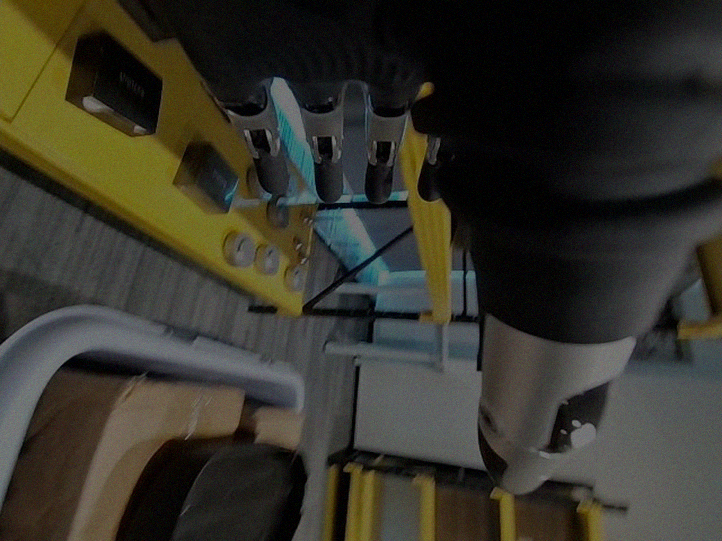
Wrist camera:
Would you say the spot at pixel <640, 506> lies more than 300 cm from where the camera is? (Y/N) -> N.
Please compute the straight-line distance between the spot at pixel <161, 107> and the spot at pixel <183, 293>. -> Approx. 46.7 cm.
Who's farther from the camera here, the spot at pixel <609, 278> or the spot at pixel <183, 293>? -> The spot at pixel <183, 293>.
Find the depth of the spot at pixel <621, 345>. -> Approx. 7.8 cm.
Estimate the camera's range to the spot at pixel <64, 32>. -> Approx. 41.9 cm.
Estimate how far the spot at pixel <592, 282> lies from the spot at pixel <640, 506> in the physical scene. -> Approx. 236.8 cm.
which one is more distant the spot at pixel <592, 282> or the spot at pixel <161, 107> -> The spot at pixel <161, 107>.
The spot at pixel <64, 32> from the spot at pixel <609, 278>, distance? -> Approx. 63.7 cm.
